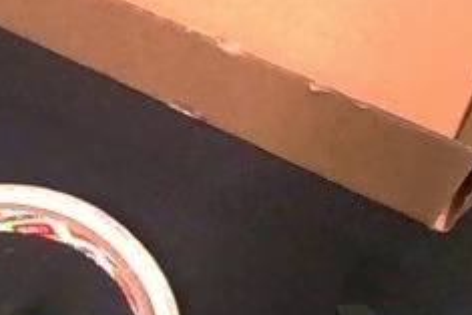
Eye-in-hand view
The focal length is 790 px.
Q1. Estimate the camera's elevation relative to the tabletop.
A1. It's 19.3 centimetres up.

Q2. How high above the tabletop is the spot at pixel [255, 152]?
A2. It's 0.0 centimetres up.

